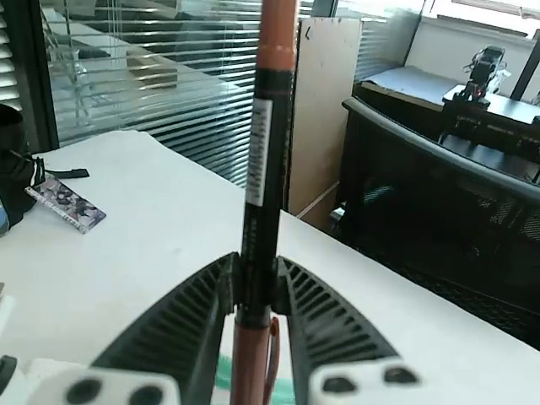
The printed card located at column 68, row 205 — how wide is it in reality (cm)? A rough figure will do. ~4 cm
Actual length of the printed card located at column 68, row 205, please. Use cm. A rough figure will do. ~10 cm
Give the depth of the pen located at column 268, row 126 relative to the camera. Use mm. ~118 mm
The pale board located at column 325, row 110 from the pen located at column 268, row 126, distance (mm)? ~1279 mm
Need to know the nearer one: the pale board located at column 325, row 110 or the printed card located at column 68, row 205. The printed card
